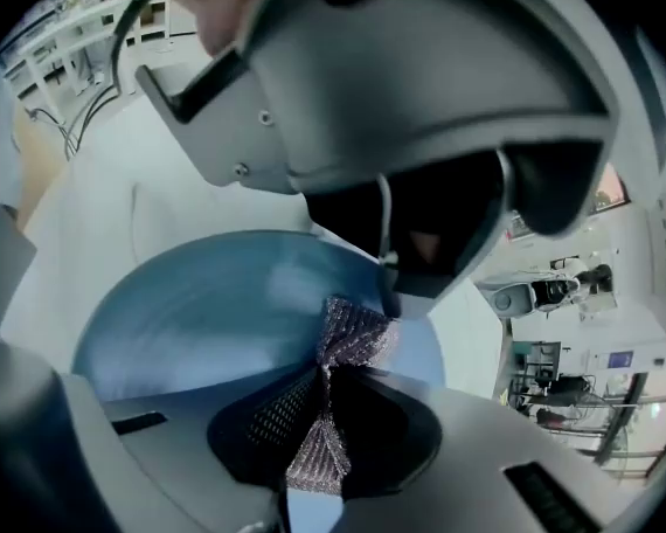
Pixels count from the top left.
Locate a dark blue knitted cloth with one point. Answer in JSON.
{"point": null}

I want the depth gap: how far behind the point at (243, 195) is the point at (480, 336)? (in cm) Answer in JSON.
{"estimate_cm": 13.1}

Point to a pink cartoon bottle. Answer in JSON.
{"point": null}

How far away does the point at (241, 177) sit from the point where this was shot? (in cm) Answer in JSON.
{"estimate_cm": 6.7}

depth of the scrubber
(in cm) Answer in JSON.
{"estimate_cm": 9.9}

